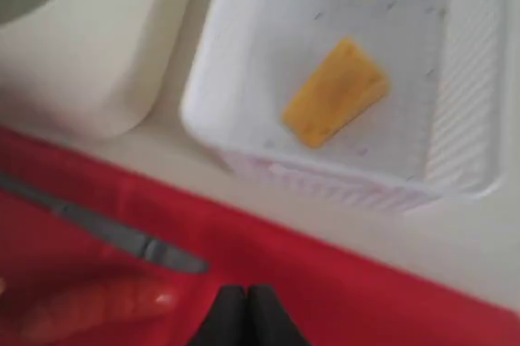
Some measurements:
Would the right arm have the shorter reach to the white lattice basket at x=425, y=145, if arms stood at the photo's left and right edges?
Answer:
Yes.
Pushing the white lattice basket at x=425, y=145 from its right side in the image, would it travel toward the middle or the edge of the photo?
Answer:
The middle.
